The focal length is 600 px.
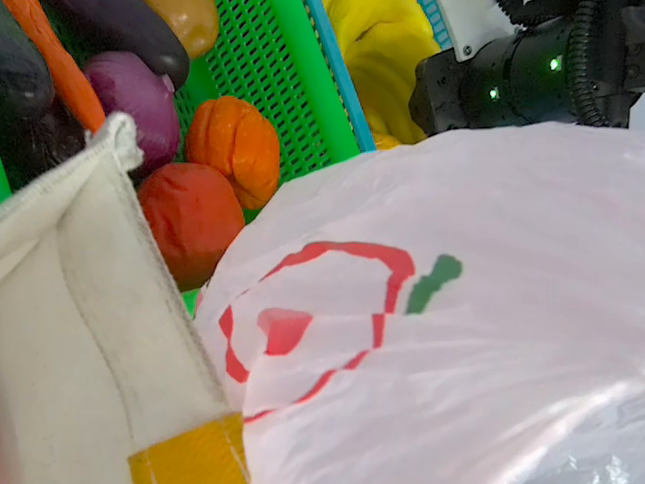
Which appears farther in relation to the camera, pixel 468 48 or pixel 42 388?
pixel 468 48

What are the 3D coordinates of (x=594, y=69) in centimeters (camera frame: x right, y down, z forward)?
(14.1, -8.2, 34.6)

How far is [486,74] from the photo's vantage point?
1.361ft

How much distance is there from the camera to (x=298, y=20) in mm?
451

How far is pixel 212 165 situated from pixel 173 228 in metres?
0.066

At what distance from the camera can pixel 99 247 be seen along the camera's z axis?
0.463ft

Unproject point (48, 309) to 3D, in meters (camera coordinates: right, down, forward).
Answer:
(-0.075, 0.017, 0.156)

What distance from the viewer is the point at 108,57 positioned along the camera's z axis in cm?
37.2

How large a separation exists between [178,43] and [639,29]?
27.7cm

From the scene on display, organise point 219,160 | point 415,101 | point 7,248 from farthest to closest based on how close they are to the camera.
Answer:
point 415,101, point 219,160, point 7,248

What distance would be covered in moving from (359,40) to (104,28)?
0.687ft

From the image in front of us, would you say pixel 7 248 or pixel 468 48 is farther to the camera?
pixel 468 48

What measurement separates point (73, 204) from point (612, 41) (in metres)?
0.304

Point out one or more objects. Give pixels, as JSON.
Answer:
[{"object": "pink plastic bag", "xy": [600, 366]}]

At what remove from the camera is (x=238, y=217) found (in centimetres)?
38.9

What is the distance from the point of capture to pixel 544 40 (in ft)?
1.196

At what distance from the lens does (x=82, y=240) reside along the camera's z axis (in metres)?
0.143

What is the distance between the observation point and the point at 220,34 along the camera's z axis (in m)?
0.483
